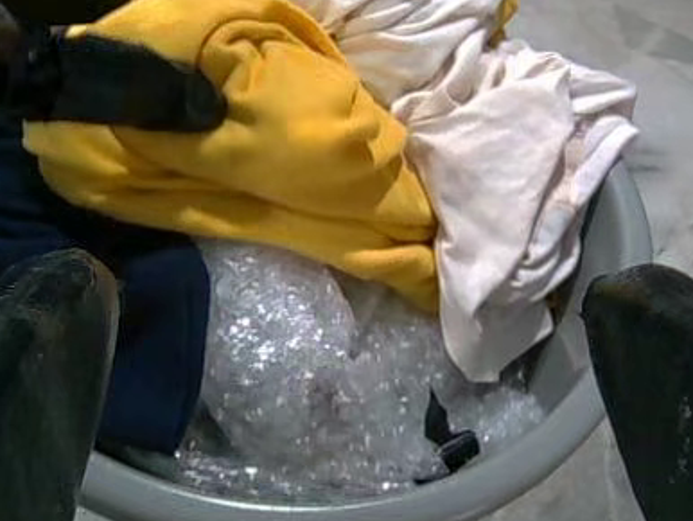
The estimated distance from the surface at (x=394, y=379) to the surface at (x=494, y=101) is 150 mm.
The surface at (x=657, y=353) has a depth from the camera of 82 mm.
Weighing the surface at (x=207, y=417) against the grey basket at (x=616, y=254) for camera distance, the nearer is the surface at (x=207, y=417).
